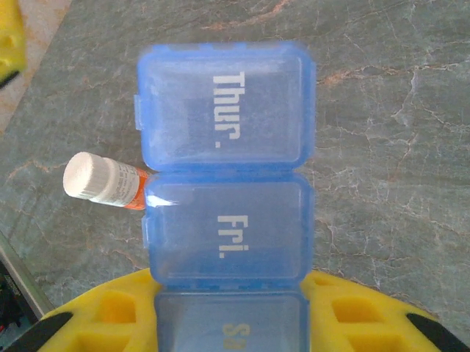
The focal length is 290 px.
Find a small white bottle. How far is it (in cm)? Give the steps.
Location: (97, 179)
Opposite edges: (101, 202), (111, 159)
Apparent span = √((111 - 101)² + (202 - 159)²) = 44 px
Physical span ≈ 4.1 cm
Depth = focal length × physical span / apparent span = 290 × 4.1 / 44 = 27.0 cm
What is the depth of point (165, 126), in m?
0.065
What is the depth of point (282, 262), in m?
0.068
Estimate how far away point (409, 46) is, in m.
0.229
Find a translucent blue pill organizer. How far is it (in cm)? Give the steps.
Location: (222, 105)
Opposite edges: (135, 108), (313, 105)
Apparent span = √((313 - 135)² + (108 - 105)²) = 178 px
Physical span ≈ 4.1 cm
Depth = focal length × physical span / apparent span = 290 × 4.1 / 178 = 6.7 cm
